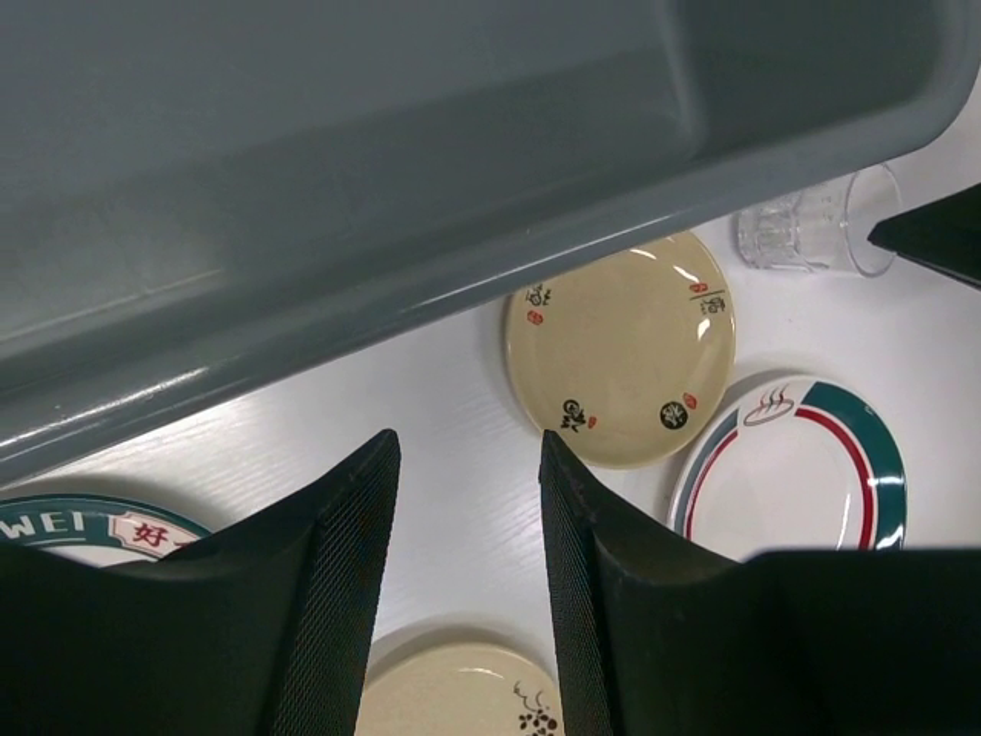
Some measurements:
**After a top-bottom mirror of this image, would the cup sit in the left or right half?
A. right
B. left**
A

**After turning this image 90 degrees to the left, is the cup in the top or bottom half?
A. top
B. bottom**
A

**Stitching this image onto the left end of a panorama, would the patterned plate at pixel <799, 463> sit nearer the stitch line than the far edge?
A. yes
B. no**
A

